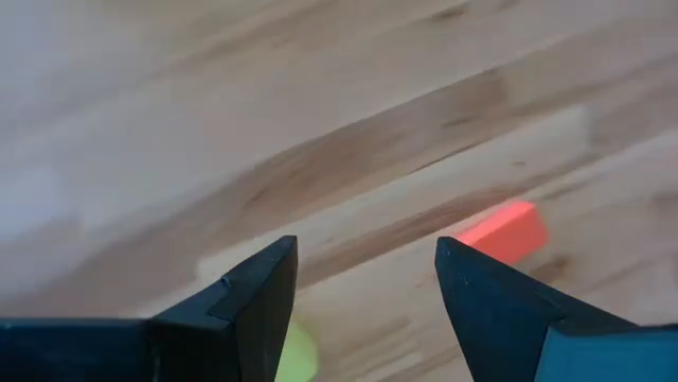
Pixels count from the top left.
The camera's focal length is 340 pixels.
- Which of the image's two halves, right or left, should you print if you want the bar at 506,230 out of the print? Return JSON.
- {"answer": "left"}
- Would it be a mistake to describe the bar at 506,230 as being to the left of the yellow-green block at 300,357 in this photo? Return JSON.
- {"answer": "yes"}
